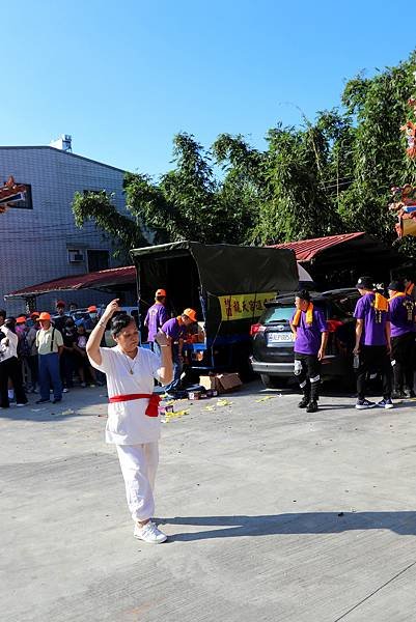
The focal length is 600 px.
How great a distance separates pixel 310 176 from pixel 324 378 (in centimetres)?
1044

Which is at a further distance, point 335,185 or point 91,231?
point 91,231

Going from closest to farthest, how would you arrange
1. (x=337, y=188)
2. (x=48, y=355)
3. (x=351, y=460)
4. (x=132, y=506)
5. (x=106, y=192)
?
(x=132, y=506) < (x=351, y=460) < (x=48, y=355) < (x=337, y=188) < (x=106, y=192)

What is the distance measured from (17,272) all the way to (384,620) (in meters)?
22.8

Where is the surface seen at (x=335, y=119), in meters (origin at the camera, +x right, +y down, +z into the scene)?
(4.53, -6.79, 21.25)

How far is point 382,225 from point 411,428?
12.0m

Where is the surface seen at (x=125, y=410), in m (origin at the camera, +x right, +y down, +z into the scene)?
(-0.60, 0.71, 4.30)

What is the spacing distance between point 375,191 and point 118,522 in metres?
15.2

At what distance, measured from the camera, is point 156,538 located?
418 cm

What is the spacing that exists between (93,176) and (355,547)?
968 inches

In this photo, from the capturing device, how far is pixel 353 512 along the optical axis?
14.9 ft

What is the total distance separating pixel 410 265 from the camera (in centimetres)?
1805

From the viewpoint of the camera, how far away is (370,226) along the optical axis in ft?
60.0

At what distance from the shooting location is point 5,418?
10086 millimetres

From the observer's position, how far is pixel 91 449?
7.23 m

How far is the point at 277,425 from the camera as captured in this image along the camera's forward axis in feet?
25.5

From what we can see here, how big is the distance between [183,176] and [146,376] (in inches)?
811

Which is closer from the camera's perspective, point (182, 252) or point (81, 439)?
point (81, 439)

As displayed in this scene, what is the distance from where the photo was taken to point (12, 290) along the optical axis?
78.4ft

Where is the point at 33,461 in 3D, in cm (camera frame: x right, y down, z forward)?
(-199, 173, 685)

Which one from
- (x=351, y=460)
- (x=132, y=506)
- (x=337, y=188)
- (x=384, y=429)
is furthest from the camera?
(x=337, y=188)

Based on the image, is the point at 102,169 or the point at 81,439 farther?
the point at 102,169

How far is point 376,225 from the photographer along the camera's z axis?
18188 millimetres
